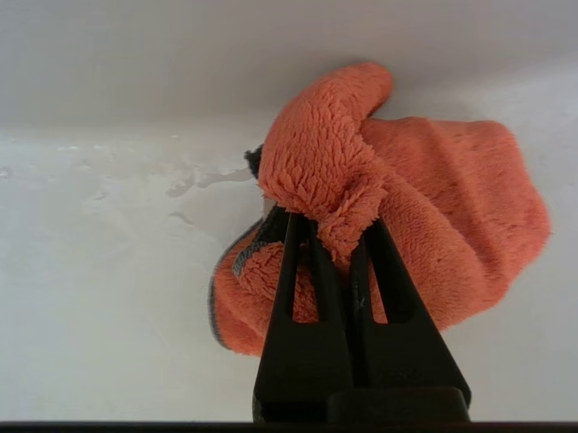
Input: Estimate depth: the spot at pixel <117, 328>. Measure in millimeters. Roughly is fine. Number only.
Output: 220
Input: Estimate depth: the wet basin @ <63, 271>. Measure in millimeters. Roughly is fine. Number only.
Output: 226
Input: Estimate depth: the spot at pixel <2, 409>. Measure in millimeters. Roughly is fine. Number only.
Output: 218
Input: Estimate depth: the spot at pixel <527, 386>. Measure in millimeters. Roughly is fine. Number only.
Output: 190
Input: Estimate depth: the spot at pixel <203, 319>. Measure in millimeters. Roughly is fine. Number only.
Output: 212
Input: Estimate depth: the spot at pixel <518, 361>. Measure in millimeters. Roughly is fine. Number only.
Output: 192
Input: how far away is the spot at pixel <93, 216> from the camera in this shot
Measure in millimeters. Roughly is fine. Number only.
Output: 222
